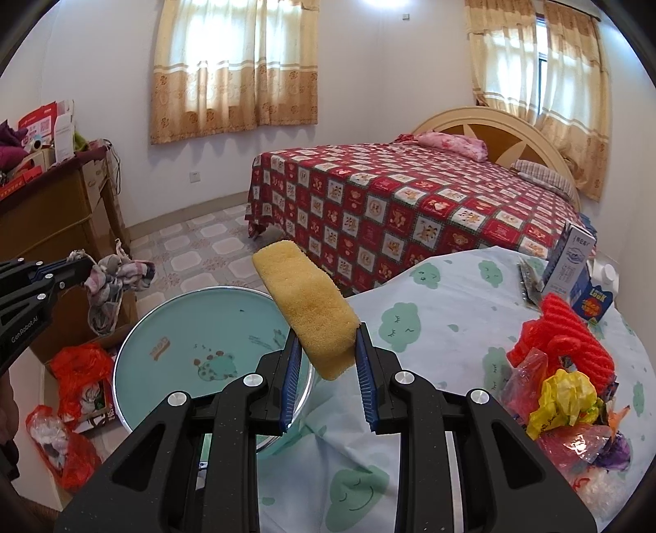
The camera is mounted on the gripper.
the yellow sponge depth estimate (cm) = 12
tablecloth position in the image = x=431, y=312
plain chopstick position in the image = no plain chopstick visible
